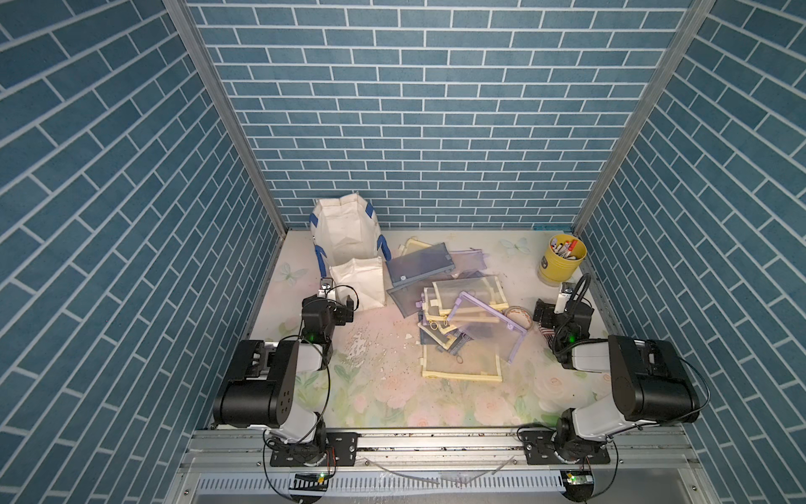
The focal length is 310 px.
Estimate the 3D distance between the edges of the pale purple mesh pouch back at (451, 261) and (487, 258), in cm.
13.2
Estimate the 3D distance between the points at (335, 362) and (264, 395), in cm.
46.0
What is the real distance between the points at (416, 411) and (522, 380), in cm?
30.5
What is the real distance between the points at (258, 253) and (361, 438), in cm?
71.0
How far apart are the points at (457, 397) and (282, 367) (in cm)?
52.0
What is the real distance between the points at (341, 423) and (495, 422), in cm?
39.5
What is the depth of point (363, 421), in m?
0.798
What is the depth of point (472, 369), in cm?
88.4
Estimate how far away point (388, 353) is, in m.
0.912
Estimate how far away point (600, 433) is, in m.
0.595
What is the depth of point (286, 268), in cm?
111.2
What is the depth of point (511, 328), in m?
0.921
